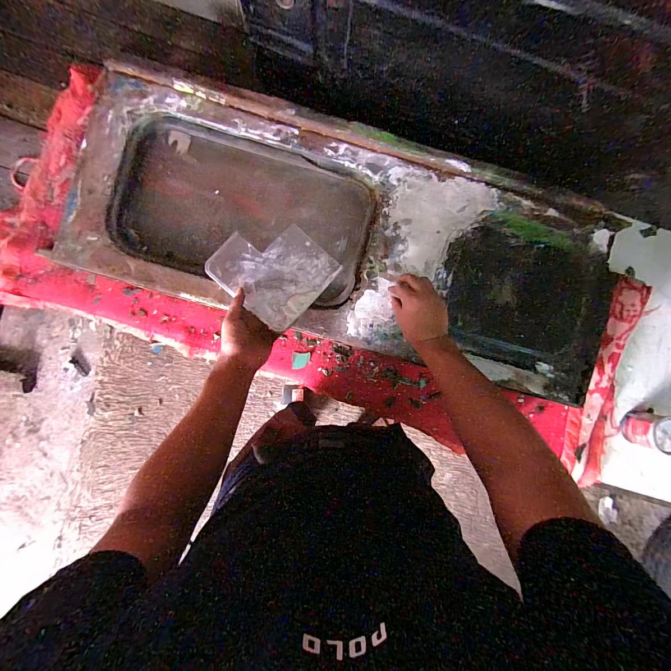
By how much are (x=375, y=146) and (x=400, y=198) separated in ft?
0.339

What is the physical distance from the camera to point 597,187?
0.592 metres

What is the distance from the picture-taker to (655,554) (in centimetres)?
127.6

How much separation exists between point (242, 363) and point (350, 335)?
0.208m

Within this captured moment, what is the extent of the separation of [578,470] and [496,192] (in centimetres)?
56.9

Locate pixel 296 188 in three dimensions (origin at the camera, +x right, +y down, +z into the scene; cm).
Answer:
(-7.2, -27.2, 61.0)

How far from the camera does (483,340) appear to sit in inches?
24.12

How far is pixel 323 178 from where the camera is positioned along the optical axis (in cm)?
60.7

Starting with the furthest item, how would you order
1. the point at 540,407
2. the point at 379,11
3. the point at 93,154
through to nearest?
1. the point at 540,407
2. the point at 93,154
3. the point at 379,11

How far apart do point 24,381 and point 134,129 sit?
128.0cm

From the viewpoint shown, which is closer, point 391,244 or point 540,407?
point 391,244

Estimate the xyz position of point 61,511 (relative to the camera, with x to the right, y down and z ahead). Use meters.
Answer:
(-1.067, 0.685, 1.285)

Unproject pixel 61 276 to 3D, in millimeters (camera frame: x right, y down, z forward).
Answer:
(-527, -113, 636)

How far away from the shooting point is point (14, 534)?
4.313 ft

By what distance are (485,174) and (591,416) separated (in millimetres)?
517

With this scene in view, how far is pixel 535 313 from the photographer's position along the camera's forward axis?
0.620 m

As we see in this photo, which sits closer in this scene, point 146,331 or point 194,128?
point 194,128

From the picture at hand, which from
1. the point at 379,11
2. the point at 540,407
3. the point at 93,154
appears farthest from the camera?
the point at 540,407

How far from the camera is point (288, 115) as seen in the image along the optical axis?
0.583 meters

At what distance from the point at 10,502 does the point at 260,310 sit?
1.580 meters

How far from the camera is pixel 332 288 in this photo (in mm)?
604

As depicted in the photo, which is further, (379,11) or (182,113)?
(182,113)

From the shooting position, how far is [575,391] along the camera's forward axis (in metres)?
0.603
